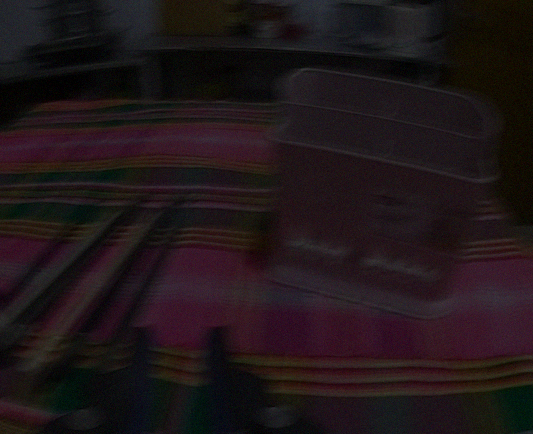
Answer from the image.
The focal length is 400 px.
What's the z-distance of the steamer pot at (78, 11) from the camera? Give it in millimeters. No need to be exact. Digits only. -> 1247
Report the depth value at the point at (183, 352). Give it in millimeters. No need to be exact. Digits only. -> 234
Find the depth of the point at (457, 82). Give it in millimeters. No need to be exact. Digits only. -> 1401
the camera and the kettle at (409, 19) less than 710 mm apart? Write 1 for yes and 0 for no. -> 0
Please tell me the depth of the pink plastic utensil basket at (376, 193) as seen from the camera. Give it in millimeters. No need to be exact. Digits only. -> 245
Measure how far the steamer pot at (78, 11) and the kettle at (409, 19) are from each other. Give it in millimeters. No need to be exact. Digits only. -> 1178
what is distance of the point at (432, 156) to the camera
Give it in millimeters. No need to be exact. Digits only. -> 263
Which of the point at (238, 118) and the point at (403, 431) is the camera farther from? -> point at (238, 118)
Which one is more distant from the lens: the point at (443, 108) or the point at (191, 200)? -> point at (191, 200)
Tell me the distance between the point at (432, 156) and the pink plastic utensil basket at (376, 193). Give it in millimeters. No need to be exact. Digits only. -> 58
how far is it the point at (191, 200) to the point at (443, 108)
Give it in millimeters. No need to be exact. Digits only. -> 247
